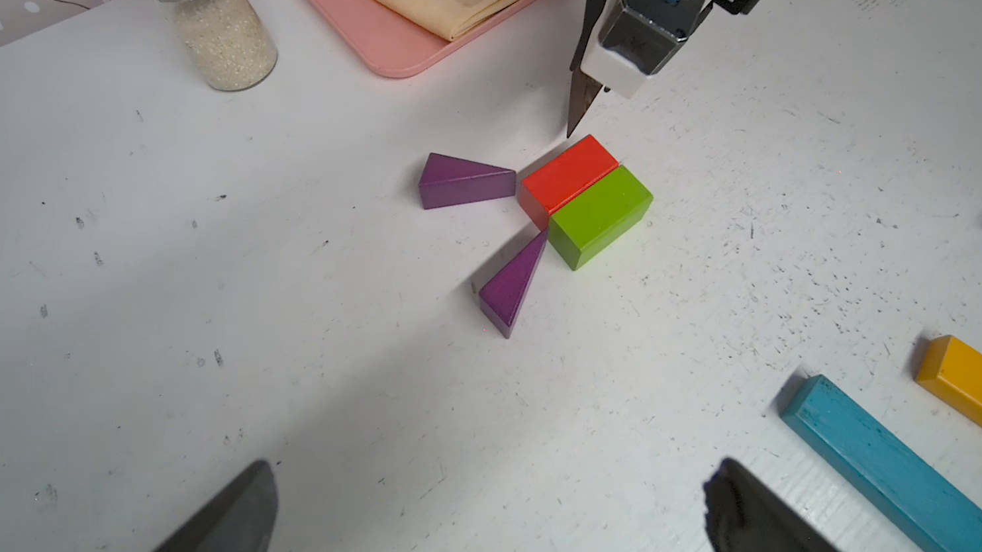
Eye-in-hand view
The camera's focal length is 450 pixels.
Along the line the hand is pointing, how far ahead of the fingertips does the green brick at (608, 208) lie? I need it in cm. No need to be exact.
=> About 19 centimetres, forward only.
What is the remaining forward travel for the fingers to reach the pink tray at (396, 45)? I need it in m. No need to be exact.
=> That'd be 0.34 metres.
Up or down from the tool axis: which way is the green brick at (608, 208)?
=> To aim directly at the green brick at (608, 208), the end effector must shift, in its own frame, down.
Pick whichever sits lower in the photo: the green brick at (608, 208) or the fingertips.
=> In the photo, the fingertips appear lower than the green brick at (608, 208).
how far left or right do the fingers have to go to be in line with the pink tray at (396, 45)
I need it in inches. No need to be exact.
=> 3 inches left to line up with the pink tray at (396, 45).
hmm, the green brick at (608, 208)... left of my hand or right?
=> Pretty sure it's right.
